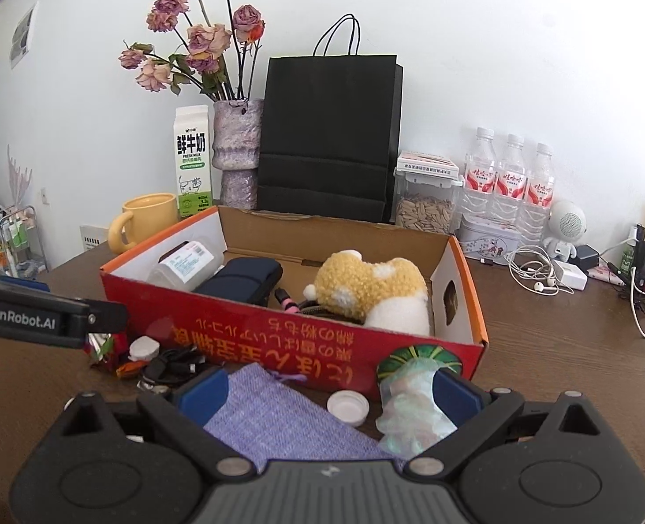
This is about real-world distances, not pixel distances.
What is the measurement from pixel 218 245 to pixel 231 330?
0.244 meters

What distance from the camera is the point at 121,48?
748 millimetres

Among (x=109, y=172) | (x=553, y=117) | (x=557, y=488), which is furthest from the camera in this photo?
(x=109, y=172)

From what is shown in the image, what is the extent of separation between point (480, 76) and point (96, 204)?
1264 mm

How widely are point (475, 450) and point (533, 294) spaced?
1.466ft

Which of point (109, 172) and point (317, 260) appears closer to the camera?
point (317, 260)

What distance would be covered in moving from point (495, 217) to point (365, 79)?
34.0 centimetres

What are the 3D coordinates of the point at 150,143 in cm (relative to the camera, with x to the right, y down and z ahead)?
(-50.6, -36.2, 83.0)

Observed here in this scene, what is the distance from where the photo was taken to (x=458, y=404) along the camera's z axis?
0.101 m

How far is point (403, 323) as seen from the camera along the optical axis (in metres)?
0.242

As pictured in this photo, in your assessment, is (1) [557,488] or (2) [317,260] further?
(2) [317,260]

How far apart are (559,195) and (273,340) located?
2.032 ft

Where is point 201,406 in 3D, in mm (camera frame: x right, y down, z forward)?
(-42, 49, 100)

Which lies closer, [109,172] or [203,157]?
[203,157]

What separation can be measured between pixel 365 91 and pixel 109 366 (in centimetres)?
53.0

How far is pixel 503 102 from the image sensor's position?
1.668 ft

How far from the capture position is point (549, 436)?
0.172ft

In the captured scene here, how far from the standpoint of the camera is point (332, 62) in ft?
1.668

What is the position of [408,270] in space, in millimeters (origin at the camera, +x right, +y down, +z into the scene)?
(75, 7, 279)

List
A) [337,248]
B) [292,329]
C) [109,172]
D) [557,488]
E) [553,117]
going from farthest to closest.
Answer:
[109,172] → [553,117] → [337,248] → [292,329] → [557,488]

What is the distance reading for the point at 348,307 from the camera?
28.3cm

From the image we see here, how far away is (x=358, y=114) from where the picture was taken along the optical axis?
52.0 cm

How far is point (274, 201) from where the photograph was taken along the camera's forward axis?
639 millimetres
